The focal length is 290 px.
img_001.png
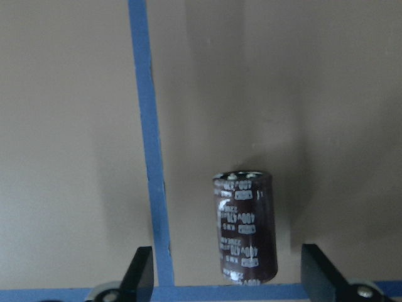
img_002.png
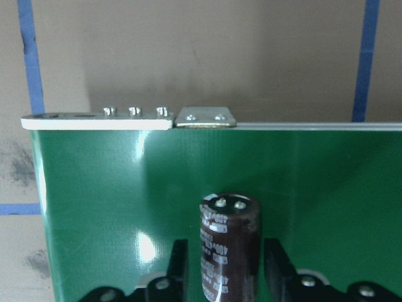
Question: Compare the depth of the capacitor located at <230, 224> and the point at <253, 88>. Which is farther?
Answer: point at <253, 88>

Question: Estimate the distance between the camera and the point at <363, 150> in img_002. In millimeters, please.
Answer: 159

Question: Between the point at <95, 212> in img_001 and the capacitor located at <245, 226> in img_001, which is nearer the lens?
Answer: capacitor located at <245, 226> in img_001

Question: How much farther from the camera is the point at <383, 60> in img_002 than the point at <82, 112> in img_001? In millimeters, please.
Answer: 43

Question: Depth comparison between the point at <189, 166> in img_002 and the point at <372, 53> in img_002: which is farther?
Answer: point at <372, 53> in img_002

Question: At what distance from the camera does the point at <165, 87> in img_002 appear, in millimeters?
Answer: 216

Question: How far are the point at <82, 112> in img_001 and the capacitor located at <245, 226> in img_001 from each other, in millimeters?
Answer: 110

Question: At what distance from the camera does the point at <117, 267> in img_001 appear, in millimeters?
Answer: 177

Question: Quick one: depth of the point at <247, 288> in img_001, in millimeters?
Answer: 171

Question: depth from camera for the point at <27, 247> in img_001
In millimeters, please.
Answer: 182

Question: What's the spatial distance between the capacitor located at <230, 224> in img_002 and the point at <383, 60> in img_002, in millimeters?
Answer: 172

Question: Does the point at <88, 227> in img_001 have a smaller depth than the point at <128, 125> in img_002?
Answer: No.

